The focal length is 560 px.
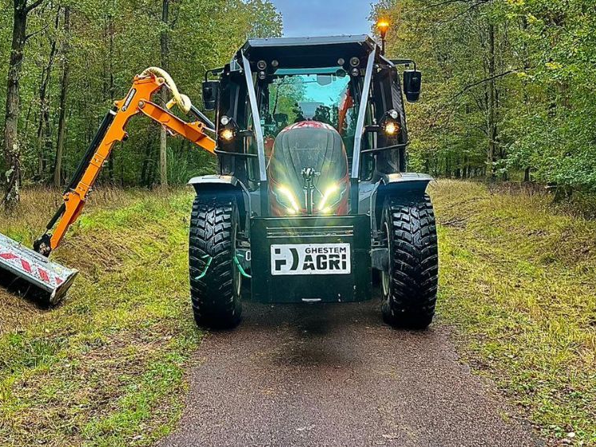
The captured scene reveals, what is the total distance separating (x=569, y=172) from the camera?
871cm

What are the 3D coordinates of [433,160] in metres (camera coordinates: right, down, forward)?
(8.53, -4.00, 35.98)

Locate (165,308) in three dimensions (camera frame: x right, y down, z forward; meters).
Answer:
(-1.38, 0.88, 5.74)

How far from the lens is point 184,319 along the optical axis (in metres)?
5.33

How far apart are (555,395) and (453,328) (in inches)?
57.6

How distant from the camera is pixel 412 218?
4.67 meters

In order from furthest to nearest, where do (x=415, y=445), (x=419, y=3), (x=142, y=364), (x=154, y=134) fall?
(x=154, y=134), (x=419, y=3), (x=142, y=364), (x=415, y=445)

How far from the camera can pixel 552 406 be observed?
3.42m

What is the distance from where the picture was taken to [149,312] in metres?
5.58

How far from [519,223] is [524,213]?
0.69 metres

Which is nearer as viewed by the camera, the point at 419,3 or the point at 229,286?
the point at 229,286

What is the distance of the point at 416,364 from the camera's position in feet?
13.7

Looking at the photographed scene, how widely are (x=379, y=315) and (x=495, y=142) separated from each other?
15579mm

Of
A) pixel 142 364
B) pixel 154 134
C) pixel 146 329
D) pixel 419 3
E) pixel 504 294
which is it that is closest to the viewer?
pixel 142 364

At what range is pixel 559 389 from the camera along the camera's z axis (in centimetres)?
368

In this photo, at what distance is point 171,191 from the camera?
57.7ft

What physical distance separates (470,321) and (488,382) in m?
1.41

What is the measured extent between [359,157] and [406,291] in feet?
3.96

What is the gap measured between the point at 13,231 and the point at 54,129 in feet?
64.0

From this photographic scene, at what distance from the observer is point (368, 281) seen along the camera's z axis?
170 inches

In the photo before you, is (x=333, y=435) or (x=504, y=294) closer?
(x=333, y=435)

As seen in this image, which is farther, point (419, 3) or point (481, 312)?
point (419, 3)

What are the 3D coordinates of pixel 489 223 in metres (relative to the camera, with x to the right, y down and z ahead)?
(3.89, -0.01, 11.65)
